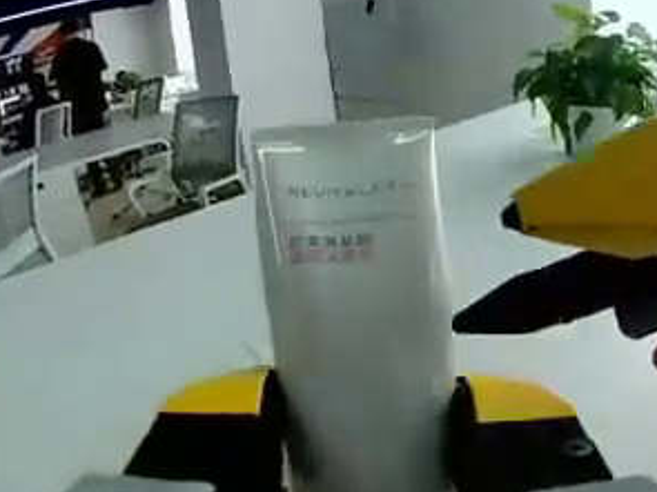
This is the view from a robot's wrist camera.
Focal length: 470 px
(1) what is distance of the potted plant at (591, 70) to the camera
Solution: Approximately 0.832 meters.
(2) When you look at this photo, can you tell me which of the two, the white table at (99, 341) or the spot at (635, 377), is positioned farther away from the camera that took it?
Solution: The white table at (99, 341).
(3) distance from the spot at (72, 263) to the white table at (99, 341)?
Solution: Approximately 0.356 meters.
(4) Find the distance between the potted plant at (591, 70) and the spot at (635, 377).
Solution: Approximately 0.719 meters.
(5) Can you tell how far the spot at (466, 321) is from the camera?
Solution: Approximately 0.199 meters.
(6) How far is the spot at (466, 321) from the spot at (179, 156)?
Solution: Approximately 2.245 meters.
